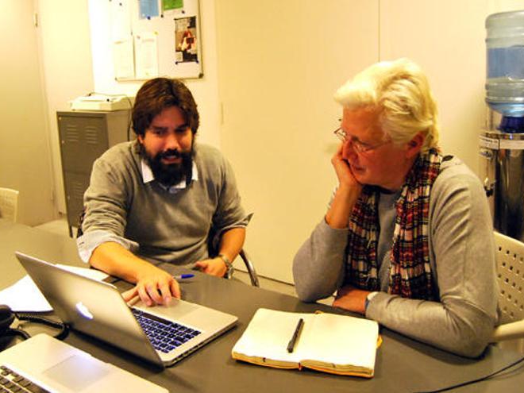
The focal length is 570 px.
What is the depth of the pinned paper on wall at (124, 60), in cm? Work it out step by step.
Endpoints: (122, 40), (124, 81)
True size ≈ 32.1 cm
Apparent size = √((124 − 122)² + (81 − 40)²) = 41 px
Distance from the camera = focal length × true size ÷ apparent size = 570 × 32.1 ÷ 41 = 446.3 cm
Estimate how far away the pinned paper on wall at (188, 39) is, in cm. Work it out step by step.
Endpoints: (185, 17), (187, 62)
True size ≈ 31.5 cm
Apparent size = √((187 − 185)² + (62 − 17)²) = 45 px
Distance from the camera = focal length × true size ÷ apparent size = 570 × 31.5 ÷ 45 = 399.0 cm
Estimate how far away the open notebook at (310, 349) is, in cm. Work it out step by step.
Endpoints: (241, 334), (378, 349)
True size ≈ 29.1 cm
Apparent size = √((378 − 241)² + (349 − 334)²) = 138 px
Distance from the camera = focal length × true size ÷ apparent size = 570 × 29.1 ÷ 138 = 120.2 cm
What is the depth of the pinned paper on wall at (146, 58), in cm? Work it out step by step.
Endpoints: (145, 31), (147, 79)
True size ≈ 35.5 cm
Apparent size = √((147 − 145)² + (79 − 31)²) = 48 px
Distance from the camera = focal length × true size ÷ apparent size = 570 × 35.5 ÷ 48 = 421.6 cm
